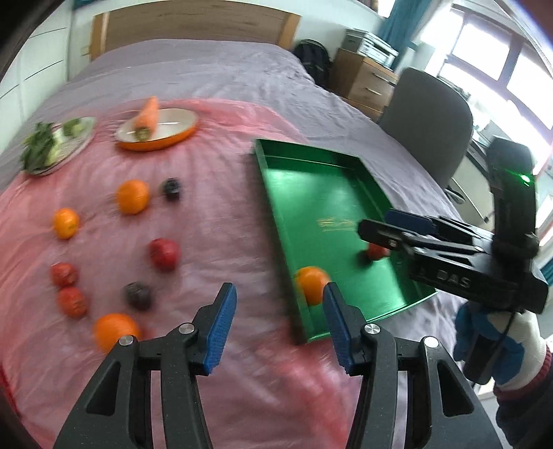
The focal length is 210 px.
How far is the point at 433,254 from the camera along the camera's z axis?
10.8cm

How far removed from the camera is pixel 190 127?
33.4cm

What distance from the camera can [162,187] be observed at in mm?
235

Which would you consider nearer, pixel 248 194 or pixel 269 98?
pixel 248 194

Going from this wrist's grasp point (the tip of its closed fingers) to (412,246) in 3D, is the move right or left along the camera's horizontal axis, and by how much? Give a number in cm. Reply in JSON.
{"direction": "right", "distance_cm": 9.3}

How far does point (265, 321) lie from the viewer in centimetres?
19.0

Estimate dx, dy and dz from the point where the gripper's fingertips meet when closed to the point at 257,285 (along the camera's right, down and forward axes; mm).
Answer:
(-20, 18, 80)

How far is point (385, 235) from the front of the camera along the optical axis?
0.511 feet

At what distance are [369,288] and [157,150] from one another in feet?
1.29

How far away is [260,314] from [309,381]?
0.264 ft

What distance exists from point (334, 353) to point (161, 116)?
518 mm

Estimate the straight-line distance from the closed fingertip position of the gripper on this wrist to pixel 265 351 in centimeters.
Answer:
8.3

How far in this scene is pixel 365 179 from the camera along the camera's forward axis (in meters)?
0.38

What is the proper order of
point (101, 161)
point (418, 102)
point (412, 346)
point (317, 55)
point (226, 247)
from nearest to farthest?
point (412, 346) → point (226, 247) → point (101, 161) → point (418, 102) → point (317, 55)

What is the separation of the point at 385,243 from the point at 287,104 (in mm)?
586

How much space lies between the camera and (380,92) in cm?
137.5

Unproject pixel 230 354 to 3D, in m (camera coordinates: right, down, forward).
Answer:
(-0.041, 0.106, 0.161)

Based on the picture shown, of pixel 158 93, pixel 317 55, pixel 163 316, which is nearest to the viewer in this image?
pixel 163 316

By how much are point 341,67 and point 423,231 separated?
6.069 feet

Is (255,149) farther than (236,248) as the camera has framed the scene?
Yes

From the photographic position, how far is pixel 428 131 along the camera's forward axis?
55.2 centimetres

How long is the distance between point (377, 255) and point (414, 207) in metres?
0.23

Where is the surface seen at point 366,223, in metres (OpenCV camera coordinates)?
(0.077, -0.009, 0.173)

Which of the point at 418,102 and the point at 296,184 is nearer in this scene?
the point at 296,184

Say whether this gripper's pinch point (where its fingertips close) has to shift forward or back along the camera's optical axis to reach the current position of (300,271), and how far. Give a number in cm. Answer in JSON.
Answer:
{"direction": "forward", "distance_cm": 7.5}

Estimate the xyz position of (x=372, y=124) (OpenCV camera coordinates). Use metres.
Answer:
(0.370, -0.423, 0.690)

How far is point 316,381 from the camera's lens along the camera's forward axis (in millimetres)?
155
